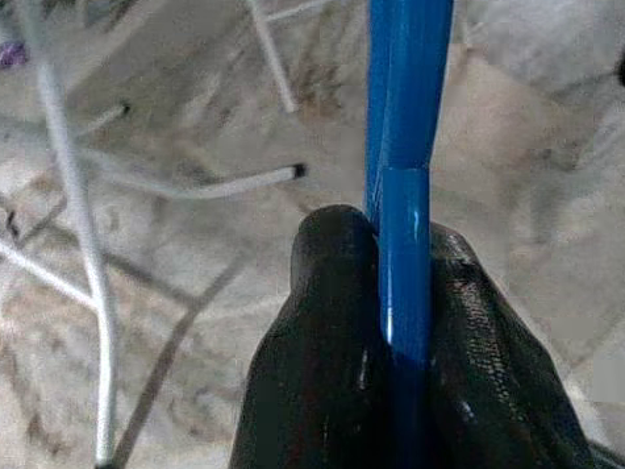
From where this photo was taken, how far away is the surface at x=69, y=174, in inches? 25.9
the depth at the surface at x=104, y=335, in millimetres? 788
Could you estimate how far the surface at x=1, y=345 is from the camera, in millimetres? 960
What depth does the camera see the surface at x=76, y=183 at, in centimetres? 66.6
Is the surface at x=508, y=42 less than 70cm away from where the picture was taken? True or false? false
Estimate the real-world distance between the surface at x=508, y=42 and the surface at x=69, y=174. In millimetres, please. 880
